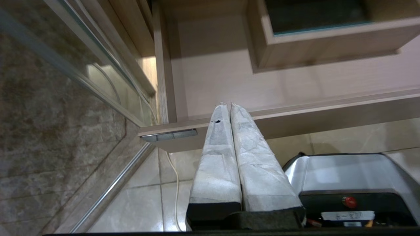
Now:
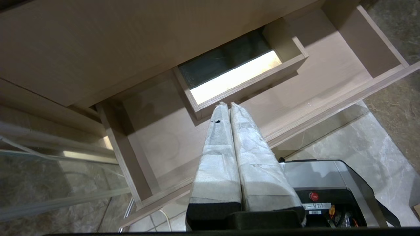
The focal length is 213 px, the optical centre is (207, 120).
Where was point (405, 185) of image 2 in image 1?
out of view
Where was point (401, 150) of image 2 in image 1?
out of view
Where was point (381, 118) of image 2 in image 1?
out of view
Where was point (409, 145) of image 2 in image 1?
out of view
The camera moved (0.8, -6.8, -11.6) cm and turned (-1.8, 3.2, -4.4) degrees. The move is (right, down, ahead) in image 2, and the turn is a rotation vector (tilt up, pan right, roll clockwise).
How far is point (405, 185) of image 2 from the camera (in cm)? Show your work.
In image 1: out of view, so can't triangulate
Estimated depth ~ 92.1 cm
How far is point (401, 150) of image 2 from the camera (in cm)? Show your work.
In image 1: out of view, so can't triangulate
Estimated depth ~ 93.0 cm
